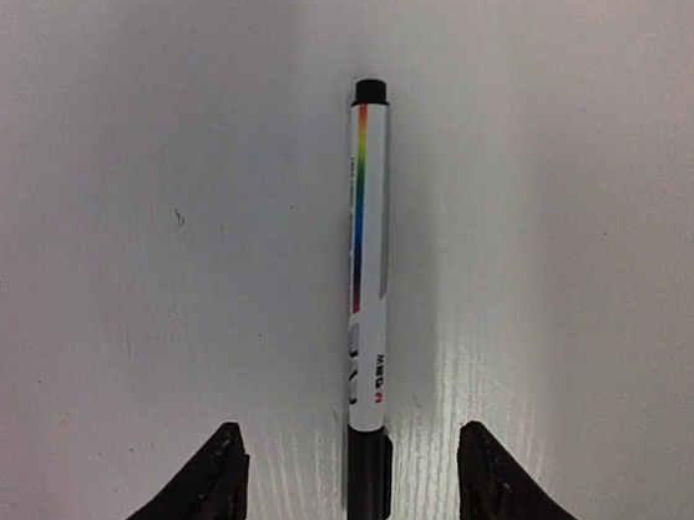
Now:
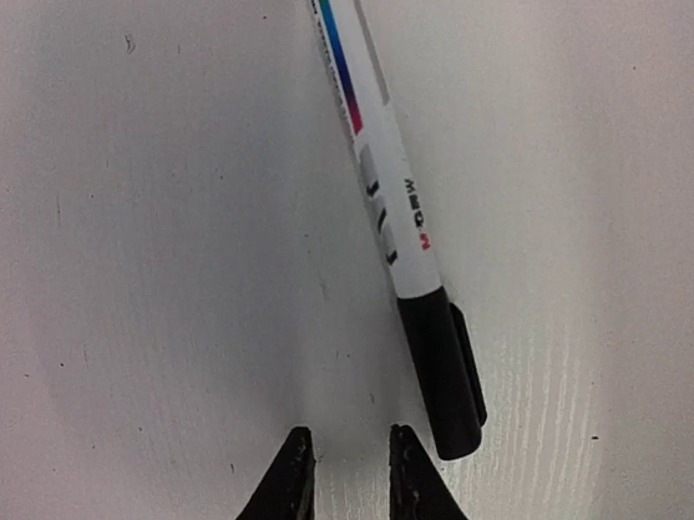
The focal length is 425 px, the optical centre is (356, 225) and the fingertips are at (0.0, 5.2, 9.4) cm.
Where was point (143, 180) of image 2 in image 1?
[197, 330]
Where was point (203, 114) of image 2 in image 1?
[242, 286]
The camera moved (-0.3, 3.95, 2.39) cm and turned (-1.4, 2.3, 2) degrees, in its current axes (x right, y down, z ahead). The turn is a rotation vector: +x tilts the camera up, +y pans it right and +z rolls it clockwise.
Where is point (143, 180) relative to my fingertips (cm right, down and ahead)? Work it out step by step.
In image 1: (197, 330)
Lens distortion: too large to triangulate
Estimated depth ≈ 9.1 cm
Right of the camera ≈ -5.0 cm
Down from the camera ≈ -1.1 cm
Offset = (right, down, depth) - fingertips = (-5.0, -1.1, 9.1) - (0.0, 5.2, 9.4) = (-5.0, -6.3, -0.3) cm
Between the fingers? no
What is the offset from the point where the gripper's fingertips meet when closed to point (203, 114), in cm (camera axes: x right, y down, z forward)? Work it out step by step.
In image 1: (242, 286)
Lens distortion: small
With the camera's turn undone = (242, 286) rotated by (1.4, -2.3, -2) degrees = (226, 280)
Shift in y = 280 - 114 = 166 px
Pixels from centre = 280 - 225 = 55 px
Depth = (focal length * move down - pixels from centre * move ahead) / shift = (425 * 3.95 - 55 * 2.39) / 166 = (1678.75 - 131.45) / 166 = 1547.3 / 166 = 9.3 cm
Right of the camera ≈ -3.6 cm
Down from the camera ≈ -2.6 cm
Offset = (right, down, depth) - fingertips = (-3.6, -2.6, 9.3) - (0.0, 5.2, 9.4) = (-3.6, -7.8, -0.1) cm
Between the fingers? no
